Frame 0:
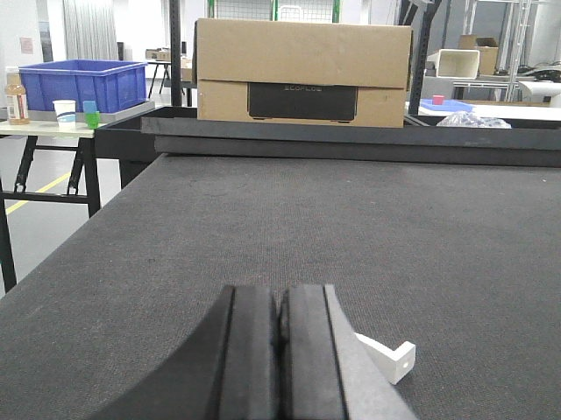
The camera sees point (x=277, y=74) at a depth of 94.8 cm.
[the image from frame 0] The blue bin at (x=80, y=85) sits 147.1 cm from the camera.
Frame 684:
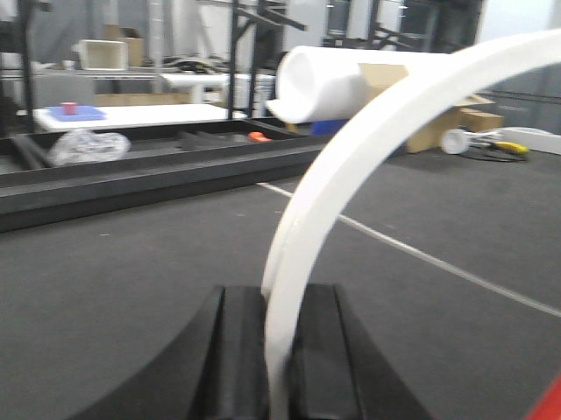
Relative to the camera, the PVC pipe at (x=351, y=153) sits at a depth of 10.8 cm.
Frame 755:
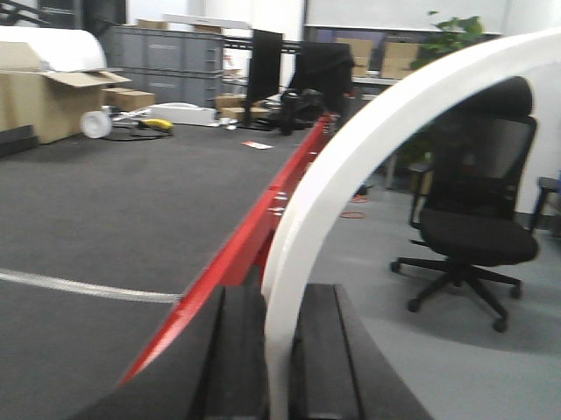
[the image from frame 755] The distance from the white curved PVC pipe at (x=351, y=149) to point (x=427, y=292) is 224.7 cm.
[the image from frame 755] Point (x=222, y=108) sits 267.8 cm from the camera.
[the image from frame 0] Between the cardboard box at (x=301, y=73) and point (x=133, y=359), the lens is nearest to point (x=133, y=359).
